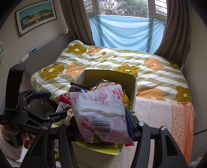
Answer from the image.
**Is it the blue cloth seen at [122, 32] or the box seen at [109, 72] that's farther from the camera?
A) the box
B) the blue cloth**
B)

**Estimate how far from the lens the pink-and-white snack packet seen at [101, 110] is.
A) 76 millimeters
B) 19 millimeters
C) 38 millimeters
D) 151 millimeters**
A)

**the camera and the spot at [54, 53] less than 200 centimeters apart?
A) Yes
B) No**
A)

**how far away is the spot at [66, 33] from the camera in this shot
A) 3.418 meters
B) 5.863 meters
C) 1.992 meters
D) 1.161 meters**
D)

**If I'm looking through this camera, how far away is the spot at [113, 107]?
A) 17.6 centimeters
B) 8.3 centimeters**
B)

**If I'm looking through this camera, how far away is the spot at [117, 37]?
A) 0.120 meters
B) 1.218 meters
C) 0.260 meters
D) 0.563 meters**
B)

